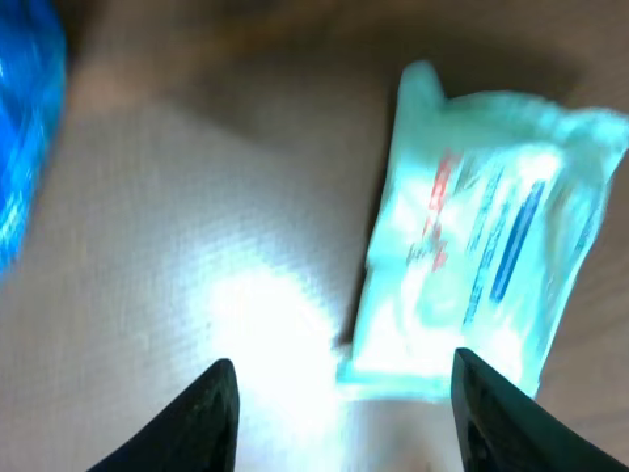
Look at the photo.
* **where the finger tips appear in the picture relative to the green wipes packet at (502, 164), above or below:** Below
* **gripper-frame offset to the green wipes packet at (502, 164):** Right 6 cm, then up 3 cm, then forward 7 cm
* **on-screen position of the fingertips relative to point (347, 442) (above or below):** Above
